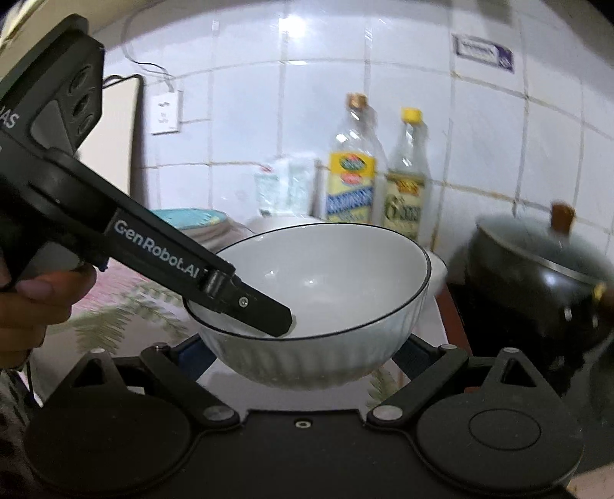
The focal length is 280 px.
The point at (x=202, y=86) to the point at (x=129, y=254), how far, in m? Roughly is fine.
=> 0.57
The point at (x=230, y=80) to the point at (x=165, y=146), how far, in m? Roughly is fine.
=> 0.21
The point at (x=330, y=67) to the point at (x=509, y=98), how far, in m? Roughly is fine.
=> 0.33
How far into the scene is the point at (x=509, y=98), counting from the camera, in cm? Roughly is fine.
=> 34
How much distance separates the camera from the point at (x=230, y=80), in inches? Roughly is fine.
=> 18
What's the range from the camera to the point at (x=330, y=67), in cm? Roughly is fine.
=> 41
